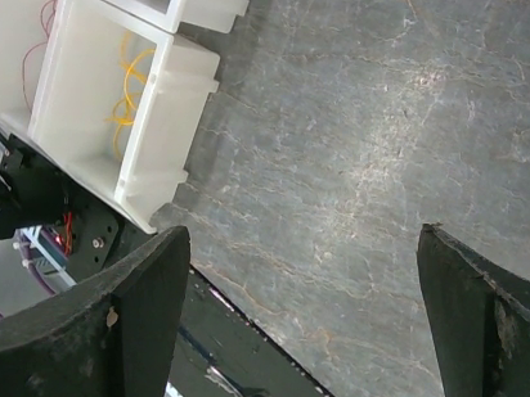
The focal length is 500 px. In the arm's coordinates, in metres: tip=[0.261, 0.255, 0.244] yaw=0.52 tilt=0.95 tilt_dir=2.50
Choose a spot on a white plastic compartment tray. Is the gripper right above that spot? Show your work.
White plastic compartment tray: pixel (81, 81)
Spot straight below the gripper: (460, 192)
Gap right in the picture ≈ -0.321 m
Gap up in the picture ≈ 0.094 m
Picture right, in the arm's axes = (cos(yaw), sin(yaw)) = (cos(0.52), sin(0.52)) = (0.868, 0.497)
Picture up, in the arm's axes = (-sin(yaw), cos(yaw)) = (-0.497, 0.868)
Move = gap right × picture right + gap up × picture up = -0.321 × (0.868, 0.497) + 0.094 × (-0.497, 0.868) = (-0.325, -0.078) m
New position = tip + move = (0.261, 0.255) + (-0.325, -0.078) = (-0.064, 0.177) m
Distance to move = √((-0.325)² + (-0.078)²) = 0.334 m
Lined up (within 0.02 m)? 0.334 ≥ 0.02, so no
